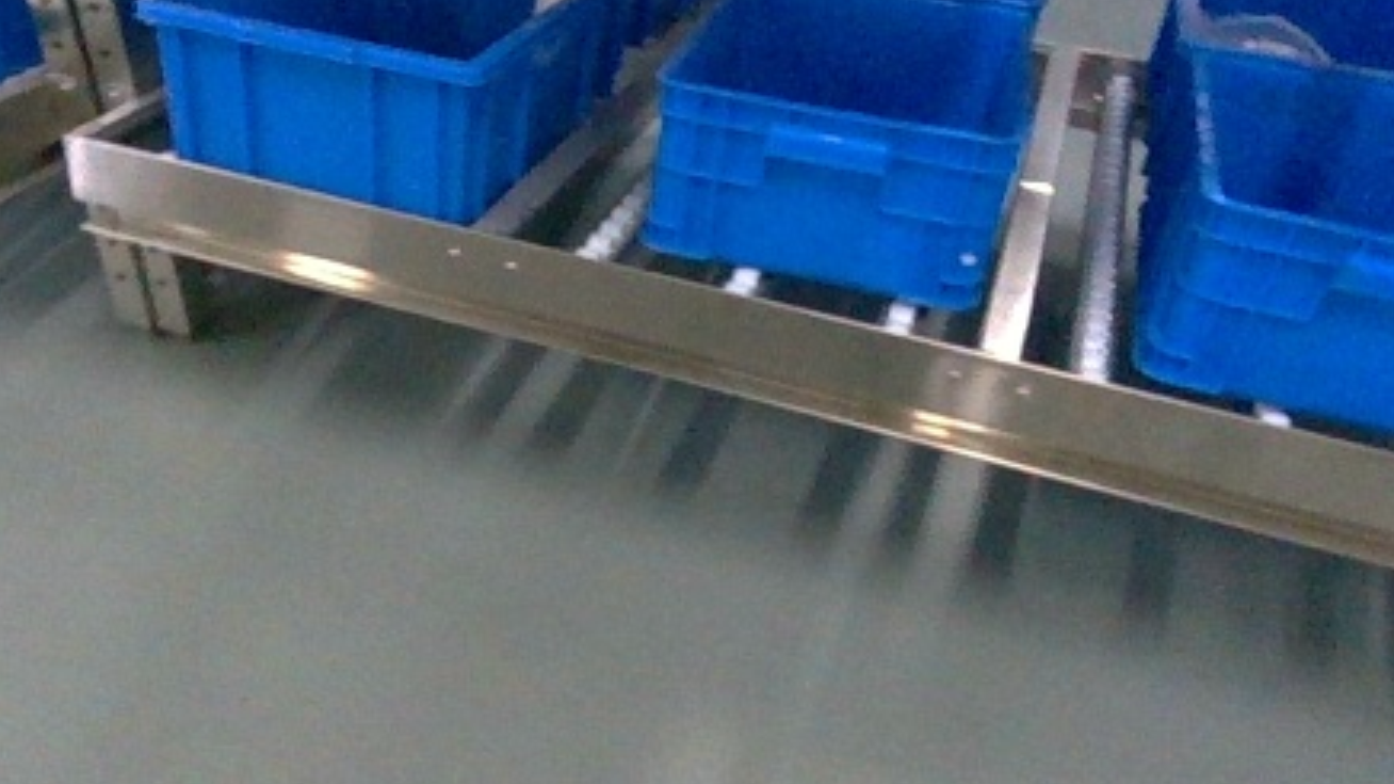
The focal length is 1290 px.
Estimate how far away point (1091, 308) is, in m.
1.215
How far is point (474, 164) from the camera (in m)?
1.180
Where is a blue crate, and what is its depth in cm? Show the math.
Pixel: (816, 139)
Endpoints: (664, 111), (1018, 163)
Span in the image = sqrt((1018 - 664)^2 + (163 - 111)^2) = 358 px
True span: about 30.4 cm
Depth = focal length * true span / span in the image = 1290 * 30.4 / 358 = 109.5 cm
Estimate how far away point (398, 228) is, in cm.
121.3
